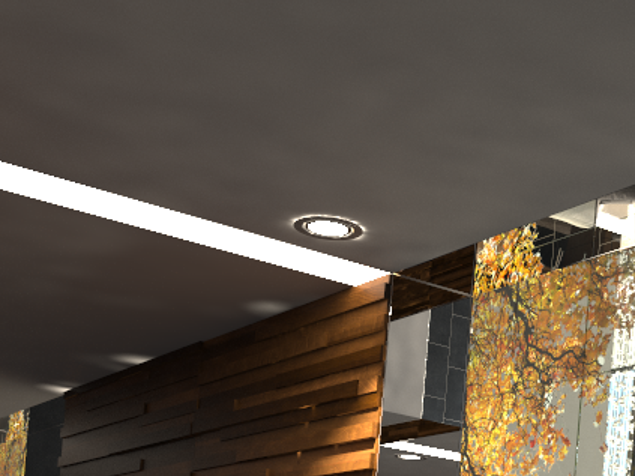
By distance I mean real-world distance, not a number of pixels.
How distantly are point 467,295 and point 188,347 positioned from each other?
55.8 inches

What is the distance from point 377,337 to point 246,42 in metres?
1.47

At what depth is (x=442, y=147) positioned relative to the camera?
3.14 metres

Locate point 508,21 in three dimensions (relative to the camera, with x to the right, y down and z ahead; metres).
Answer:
(0.35, -0.37, 2.57)

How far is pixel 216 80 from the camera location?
2.94 m

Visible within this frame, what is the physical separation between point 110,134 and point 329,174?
20.6 inches

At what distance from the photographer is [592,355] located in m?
5.03

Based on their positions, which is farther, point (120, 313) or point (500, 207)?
point (120, 313)

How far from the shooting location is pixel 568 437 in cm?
503

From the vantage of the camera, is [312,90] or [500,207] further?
[500,207]

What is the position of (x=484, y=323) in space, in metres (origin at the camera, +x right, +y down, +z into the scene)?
(0.71, 0.35, 5.70)

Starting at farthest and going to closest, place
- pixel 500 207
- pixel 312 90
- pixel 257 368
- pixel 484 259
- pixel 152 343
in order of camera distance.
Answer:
pixel 152 343 > pixel 257 368 > pixel 484 259 > pixel 500 207 > pixel 312 90

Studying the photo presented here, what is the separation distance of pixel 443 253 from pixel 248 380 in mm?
1177

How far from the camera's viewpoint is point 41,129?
3.30 metres

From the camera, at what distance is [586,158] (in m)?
3.11

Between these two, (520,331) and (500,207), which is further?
(520,331)

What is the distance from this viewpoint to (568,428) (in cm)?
504

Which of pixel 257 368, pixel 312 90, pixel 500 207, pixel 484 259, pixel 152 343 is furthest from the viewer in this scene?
pixel 152 343

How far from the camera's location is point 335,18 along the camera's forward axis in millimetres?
2634

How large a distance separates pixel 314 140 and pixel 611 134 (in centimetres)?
68

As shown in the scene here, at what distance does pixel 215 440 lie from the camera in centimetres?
488

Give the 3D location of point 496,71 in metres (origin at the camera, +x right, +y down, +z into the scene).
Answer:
(0.35, -0.31, 2.76)

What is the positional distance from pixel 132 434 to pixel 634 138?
10.4 ft
